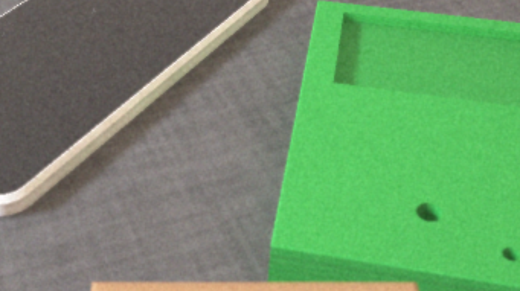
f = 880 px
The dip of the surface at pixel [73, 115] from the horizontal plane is 0 degrees.
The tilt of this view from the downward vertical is 48 degrees.
